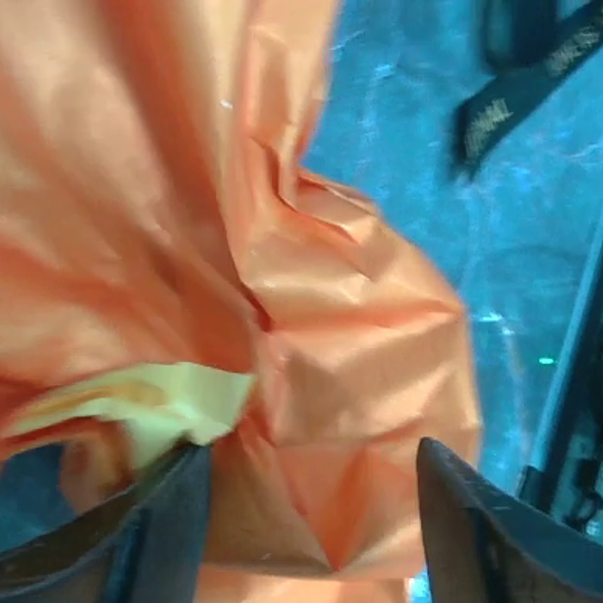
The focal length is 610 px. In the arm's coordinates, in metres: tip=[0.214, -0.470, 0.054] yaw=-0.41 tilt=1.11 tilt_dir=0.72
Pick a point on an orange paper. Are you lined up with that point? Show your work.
Orange paper: at (62, 193)
Where the gripper would land, going straight down: (299, 450)
Error right in the image ≈ -0.054 m
Error up in the image ≈ 0.058 m
Image right, in the arm's axes = (cos(yaw), sin(yaw)) = (cos(-0.41), sin(-0.41)) = (0.917, -0.399)
Image up, in the arm's axes = (-sin(yaw), cos(yaw)) = (0.399, 0.917)
Move = error right × image right + error up × image up = -0.054 × (0.917, -0.399) + 0.058 × (0.399, 0.917) = (-0.026, 0.075) m
Goal = tip + move = (0.214, -0.470) + (-0.026, 0.075) = (0.188, -0.395) m
Distance to move = √((-0.026)² + 0.075²) = 0.079 m
Lined up (within 0.02 m)? 0.079 ≥ 0.02, so no
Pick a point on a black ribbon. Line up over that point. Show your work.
Black ribbon: at (490, 115)
Where the gripper would land, going straight down: (299, 450)
Error right in the image ≈ 0.129 m
Error up in the image ≈ 0.141 m
Image right, in the arm's axes = (cos(yaw), sin(yaw)) = (cos(-0.41), sin(-0.41)) = (0.917, -0.399)
Image up, in the arm's axes = (-sin(yaw), cos(yaw)) = (0.399, 0.917)
Move = error right × image right + error up × image up = 0.129 × (0.917, -0.399) + 0.141 × (0.399, 0.917) = (0.175, 0.078) m
Goal = tip + move = (0.214, -0.470) + (0.175, 0.078) = (0.389, -0.392) m
Distance to move = √(0.175² + 0.078²) = 0.192 m
Lined up before moving (within 0.02 m)? 0.192 ≥ 0.02, so no
